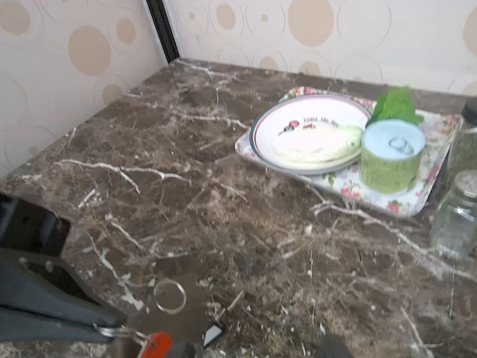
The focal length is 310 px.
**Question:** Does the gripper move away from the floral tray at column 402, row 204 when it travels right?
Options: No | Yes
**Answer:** No

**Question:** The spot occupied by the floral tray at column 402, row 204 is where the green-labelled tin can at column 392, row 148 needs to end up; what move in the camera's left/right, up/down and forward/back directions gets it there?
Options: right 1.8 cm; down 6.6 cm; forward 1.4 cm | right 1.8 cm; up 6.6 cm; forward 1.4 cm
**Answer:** right 1.8 cm; down 6.6 cm; forward 1.4 cm

